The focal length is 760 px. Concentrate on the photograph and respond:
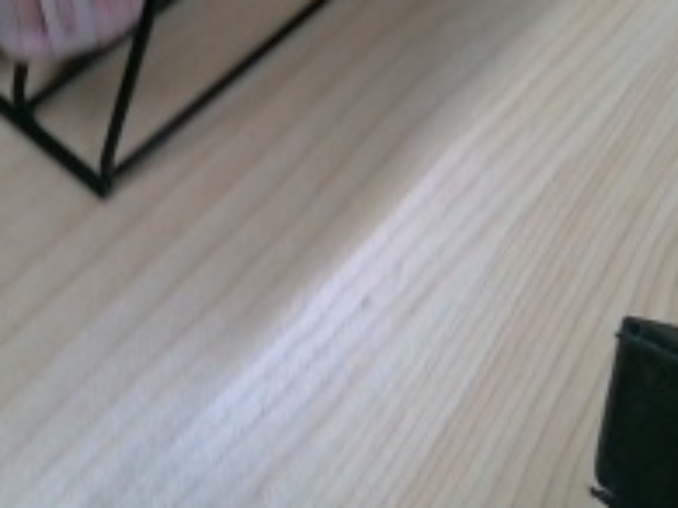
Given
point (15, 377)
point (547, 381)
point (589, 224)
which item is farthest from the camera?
point (589, 224)

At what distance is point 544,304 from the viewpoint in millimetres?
190

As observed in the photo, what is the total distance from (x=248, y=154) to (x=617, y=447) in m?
0.123

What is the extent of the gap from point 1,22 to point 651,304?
165 millimetres

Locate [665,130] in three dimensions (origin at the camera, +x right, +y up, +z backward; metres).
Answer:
(0.084, 0.032, -0.222)

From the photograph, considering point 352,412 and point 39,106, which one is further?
point 39,106

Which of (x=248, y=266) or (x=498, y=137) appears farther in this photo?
(x=498, y=137)

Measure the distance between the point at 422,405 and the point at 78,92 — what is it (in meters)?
0.120

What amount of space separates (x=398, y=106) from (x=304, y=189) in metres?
0.038

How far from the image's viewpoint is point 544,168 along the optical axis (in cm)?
20.9

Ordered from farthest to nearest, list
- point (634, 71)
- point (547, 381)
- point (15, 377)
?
point (634, 71) > point (547, 381) > point (15, 377)

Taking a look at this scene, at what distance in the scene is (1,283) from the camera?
167 mm

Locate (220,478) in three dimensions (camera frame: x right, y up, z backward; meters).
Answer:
(-0.025, -0.047, -0.155)

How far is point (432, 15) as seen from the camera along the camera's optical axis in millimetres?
231

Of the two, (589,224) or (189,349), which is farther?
(589,224)

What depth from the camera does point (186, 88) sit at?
0.204 m

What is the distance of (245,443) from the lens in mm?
160

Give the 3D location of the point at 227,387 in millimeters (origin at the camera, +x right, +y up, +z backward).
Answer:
(-25, -30, -165)

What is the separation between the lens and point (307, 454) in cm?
16.1

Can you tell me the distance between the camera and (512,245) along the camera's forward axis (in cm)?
19.6

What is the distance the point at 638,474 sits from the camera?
3.84 inches

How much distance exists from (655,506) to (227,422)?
3.54 inches

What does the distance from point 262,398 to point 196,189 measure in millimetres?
57
